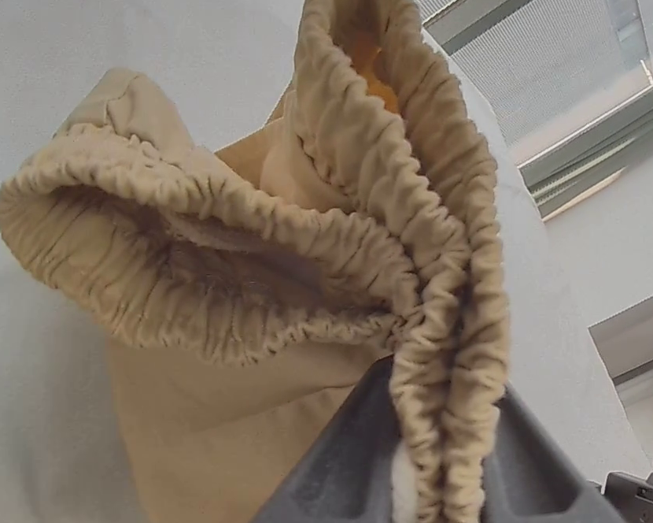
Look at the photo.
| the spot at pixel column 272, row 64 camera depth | 375 mm |
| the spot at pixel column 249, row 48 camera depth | 355 mm |
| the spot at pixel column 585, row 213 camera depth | 1829 mm |
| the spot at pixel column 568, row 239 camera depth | 1882 mm |
